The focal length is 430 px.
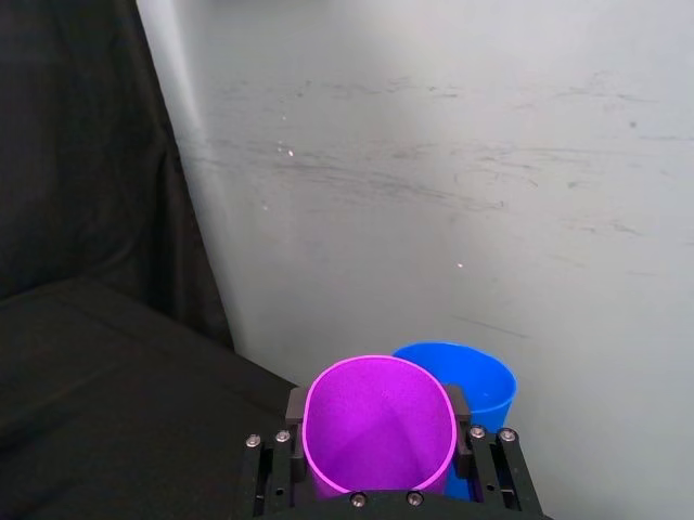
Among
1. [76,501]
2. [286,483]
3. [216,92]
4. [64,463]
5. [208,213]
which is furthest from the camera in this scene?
[208,213]

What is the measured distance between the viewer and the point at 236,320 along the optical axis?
3.473ft

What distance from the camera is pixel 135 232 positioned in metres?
0.791

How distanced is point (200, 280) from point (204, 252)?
61 millimetres

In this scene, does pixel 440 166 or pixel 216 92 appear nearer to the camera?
pixel 440 166

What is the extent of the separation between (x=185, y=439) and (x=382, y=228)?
414mm

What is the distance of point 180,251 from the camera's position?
0.865m

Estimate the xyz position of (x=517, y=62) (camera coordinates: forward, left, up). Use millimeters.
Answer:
(481, -194, 225)

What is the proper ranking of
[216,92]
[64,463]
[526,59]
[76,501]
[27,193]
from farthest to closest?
[216,92]
[27,193]
[526,59]
[64,463]
[76,501]

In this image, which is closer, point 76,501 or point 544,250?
point 76,501

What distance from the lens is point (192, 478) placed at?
36.9cm

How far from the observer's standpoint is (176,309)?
0.892 meters

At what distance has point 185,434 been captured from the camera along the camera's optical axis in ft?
1.356

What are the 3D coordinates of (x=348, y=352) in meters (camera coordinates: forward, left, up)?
(0.857, -0.005, -0.185)

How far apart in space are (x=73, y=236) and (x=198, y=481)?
54.0 centimetres

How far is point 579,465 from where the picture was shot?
63.1 centimetres

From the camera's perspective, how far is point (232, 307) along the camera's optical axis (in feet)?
3.443

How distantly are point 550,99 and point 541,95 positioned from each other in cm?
1.0

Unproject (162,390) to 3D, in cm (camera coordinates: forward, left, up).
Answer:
(47.2, 20.4, -14.5)

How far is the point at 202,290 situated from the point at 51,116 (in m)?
0.413

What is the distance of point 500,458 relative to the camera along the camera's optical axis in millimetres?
135

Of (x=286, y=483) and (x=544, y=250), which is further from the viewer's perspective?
(x=544, y=250)

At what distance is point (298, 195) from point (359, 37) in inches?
11.19
